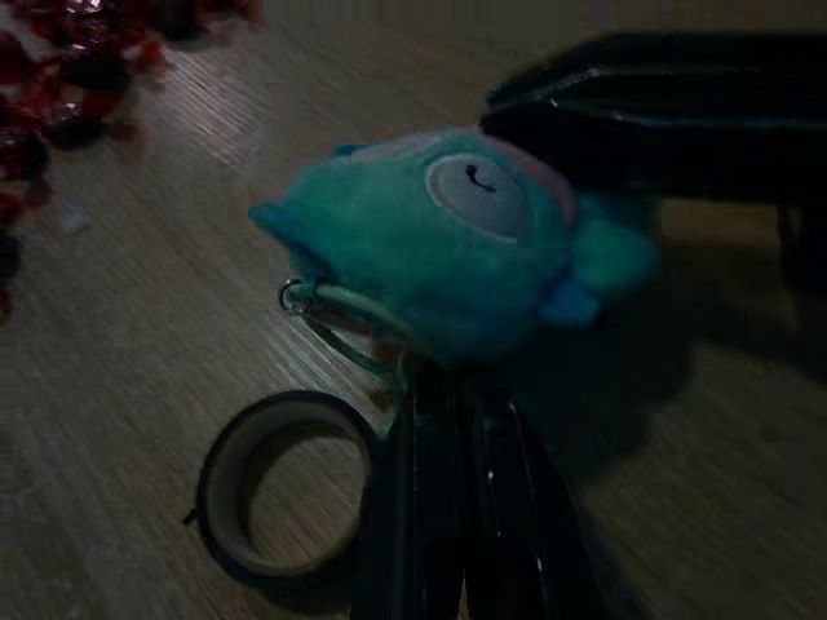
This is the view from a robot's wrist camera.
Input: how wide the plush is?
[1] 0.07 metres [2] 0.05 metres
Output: 1
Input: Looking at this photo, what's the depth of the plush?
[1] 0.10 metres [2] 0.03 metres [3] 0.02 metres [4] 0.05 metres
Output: 1
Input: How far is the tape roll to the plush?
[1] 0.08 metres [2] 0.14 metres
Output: 1
